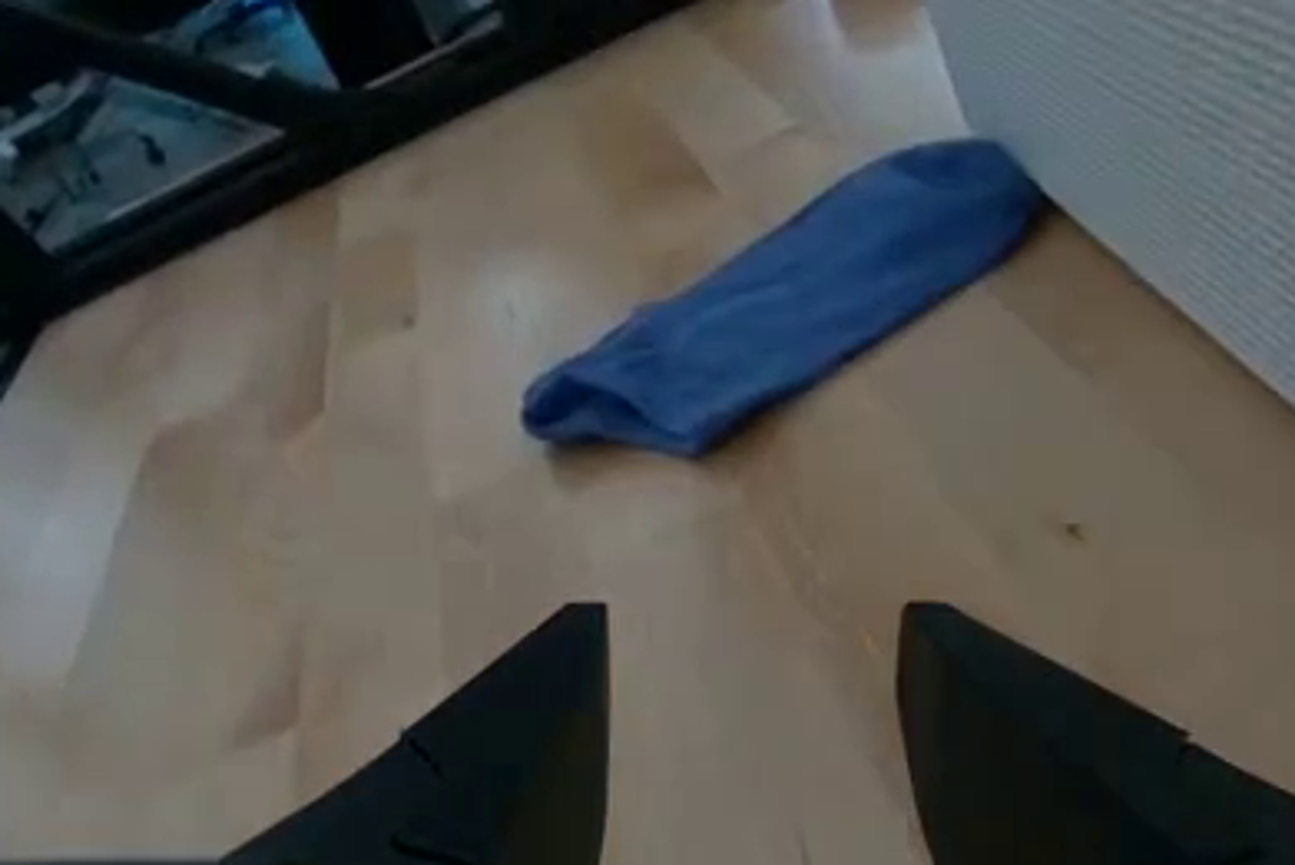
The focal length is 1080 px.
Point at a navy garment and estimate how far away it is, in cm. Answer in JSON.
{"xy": [919, 223], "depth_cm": 33.9}
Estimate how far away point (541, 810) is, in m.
0.070
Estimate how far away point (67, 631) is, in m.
0.368
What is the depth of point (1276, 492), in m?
0.221
